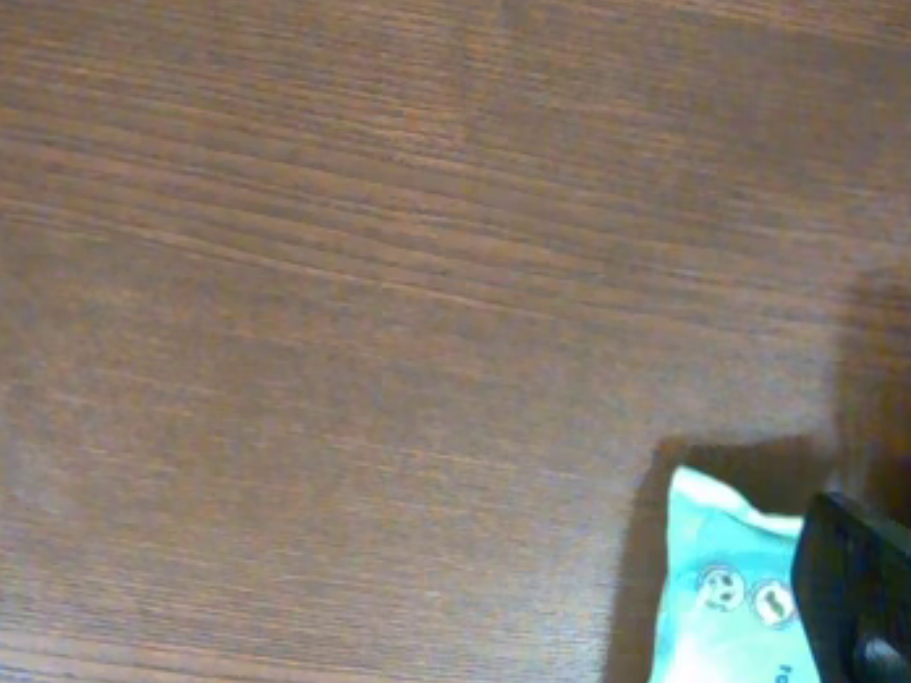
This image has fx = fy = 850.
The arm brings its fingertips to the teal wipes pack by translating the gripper 4.3 inches right, 6.2 inches down and 4.3 inches forward.
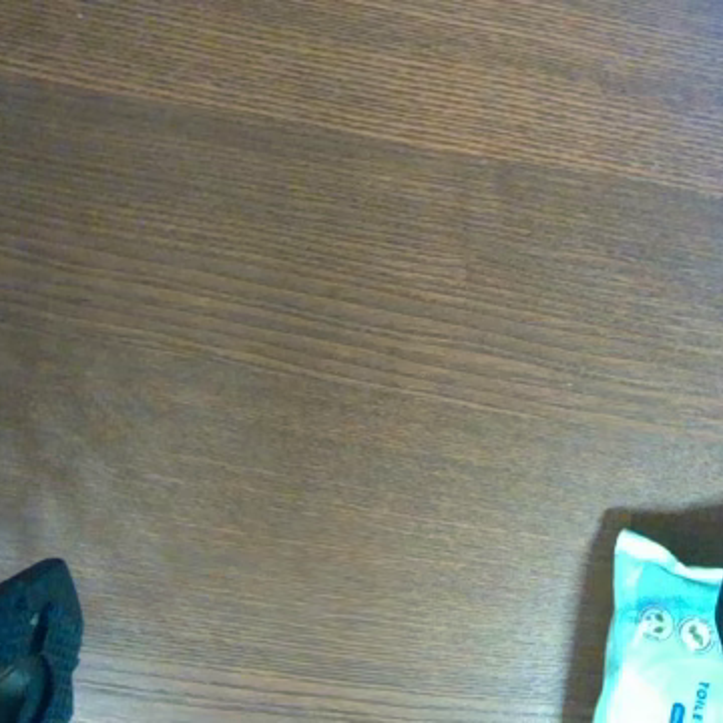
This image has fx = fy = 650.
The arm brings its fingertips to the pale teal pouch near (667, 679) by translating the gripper 4.3 inches right, 6.4 inches down and 4.4 inches forward.
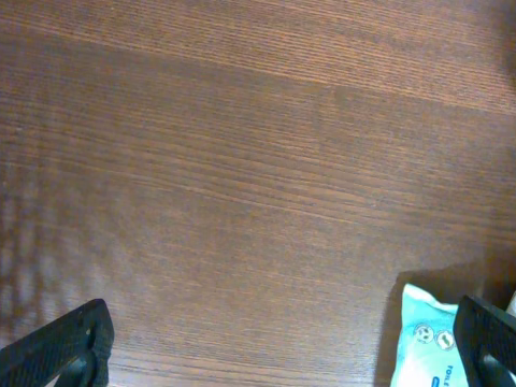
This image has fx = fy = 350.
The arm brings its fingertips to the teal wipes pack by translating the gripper 4.3 inches right, 6.3 inches down and 4.2 inches forward.
